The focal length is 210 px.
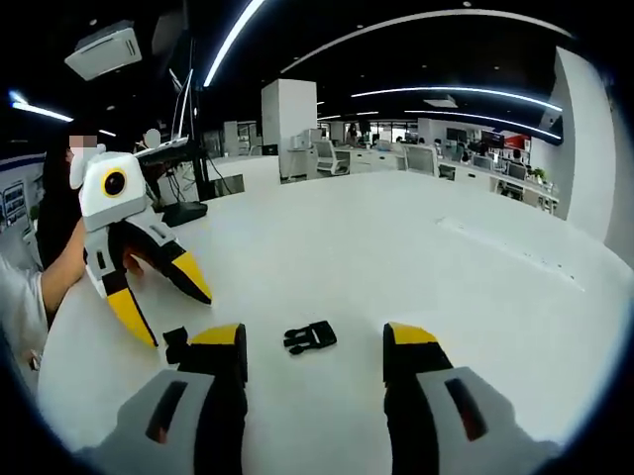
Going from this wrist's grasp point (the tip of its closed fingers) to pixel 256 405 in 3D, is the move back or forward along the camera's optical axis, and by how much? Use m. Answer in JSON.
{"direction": "back", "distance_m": 0.048}

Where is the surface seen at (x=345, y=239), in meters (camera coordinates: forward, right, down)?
(0.252, 0.035, 0.007)

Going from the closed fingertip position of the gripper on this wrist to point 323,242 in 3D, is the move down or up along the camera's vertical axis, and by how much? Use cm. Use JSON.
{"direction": "up", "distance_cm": 4.5}

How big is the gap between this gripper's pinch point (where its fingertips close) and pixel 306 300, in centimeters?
3.7

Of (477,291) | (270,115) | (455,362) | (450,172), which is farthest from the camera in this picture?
(270,115)

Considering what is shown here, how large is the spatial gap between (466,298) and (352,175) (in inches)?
24.03

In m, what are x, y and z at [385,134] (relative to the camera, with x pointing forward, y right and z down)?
(4.463, 1.692, -2.469)

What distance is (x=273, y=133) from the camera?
391.2cm

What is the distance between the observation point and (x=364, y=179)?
63.0 centimetres

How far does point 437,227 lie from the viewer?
279 mm

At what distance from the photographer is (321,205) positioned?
0.38 m

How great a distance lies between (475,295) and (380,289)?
94 millimetres

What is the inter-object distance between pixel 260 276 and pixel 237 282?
2.3 centimetres

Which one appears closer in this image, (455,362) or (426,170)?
(455,362)

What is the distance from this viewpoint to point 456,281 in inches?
6.43

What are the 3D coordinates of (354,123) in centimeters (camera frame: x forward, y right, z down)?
(454.3, 92.2, -275.6)

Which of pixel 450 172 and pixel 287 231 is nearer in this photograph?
pixel 287 231

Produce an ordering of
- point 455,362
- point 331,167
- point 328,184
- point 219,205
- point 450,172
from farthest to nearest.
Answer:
point 331,167 → point 450,172 → point 328,184 → point 219,205 → point 455,362

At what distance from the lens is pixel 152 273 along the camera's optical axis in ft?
0.61

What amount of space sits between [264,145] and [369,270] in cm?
461.8

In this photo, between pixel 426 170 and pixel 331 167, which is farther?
pixel 331 167

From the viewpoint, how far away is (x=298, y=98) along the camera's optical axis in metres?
3.67

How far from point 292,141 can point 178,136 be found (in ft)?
12.55

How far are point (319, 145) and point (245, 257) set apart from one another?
314.7 cm

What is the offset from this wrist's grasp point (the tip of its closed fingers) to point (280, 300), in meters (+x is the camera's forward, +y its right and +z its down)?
(0.032, -0.040, -0.002)

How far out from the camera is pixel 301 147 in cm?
373.2

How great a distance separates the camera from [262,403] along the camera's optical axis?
0.265ft
